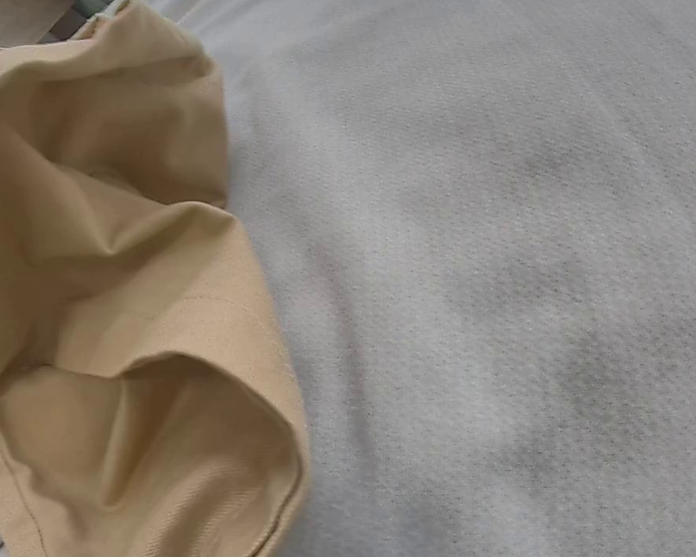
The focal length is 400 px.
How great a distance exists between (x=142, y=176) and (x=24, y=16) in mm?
1098

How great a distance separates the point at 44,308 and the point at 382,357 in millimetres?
103

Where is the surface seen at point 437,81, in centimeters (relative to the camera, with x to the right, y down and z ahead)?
(3.3, -6.7, 14.2)

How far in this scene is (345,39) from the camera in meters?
0.18

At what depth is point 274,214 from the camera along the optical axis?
141 millimetres

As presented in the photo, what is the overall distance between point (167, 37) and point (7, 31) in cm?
104.8

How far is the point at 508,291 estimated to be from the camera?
0.09 metres

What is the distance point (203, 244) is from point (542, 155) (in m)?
0.10

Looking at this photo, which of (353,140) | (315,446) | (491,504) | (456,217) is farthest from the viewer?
(353,140)

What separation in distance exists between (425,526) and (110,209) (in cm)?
11.6

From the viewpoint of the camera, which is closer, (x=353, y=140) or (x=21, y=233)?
(x=21, y=233)

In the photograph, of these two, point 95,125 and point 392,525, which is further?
point 95,125

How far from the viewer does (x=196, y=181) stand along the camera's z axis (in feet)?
0.50

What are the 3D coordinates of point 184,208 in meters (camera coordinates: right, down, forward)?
(-0.047, -0.022, 0.116)

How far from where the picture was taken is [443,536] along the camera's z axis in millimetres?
69

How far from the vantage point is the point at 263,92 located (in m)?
0.19

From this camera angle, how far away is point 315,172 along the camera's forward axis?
143 mm

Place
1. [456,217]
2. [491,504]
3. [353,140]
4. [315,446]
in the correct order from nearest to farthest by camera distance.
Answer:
[491,504] → [315,446] → [456,217] → [353,140]

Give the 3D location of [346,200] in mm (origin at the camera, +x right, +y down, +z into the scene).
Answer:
(0, -24, 130)

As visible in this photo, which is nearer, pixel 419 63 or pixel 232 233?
pixel 232 233

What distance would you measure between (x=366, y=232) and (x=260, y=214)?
0.04 meters

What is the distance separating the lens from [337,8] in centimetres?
20.3

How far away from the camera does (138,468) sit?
0.09 m
